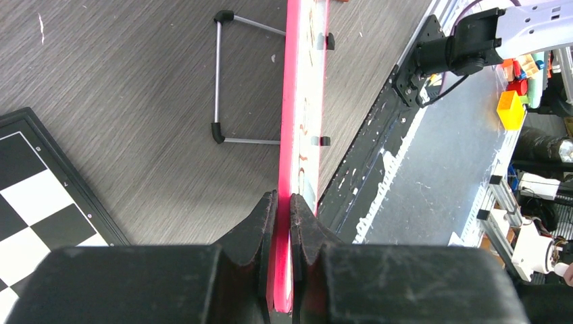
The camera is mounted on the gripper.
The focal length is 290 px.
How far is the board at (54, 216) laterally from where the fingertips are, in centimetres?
I'd say 20.0 cm to the left.

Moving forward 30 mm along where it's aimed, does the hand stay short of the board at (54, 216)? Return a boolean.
True

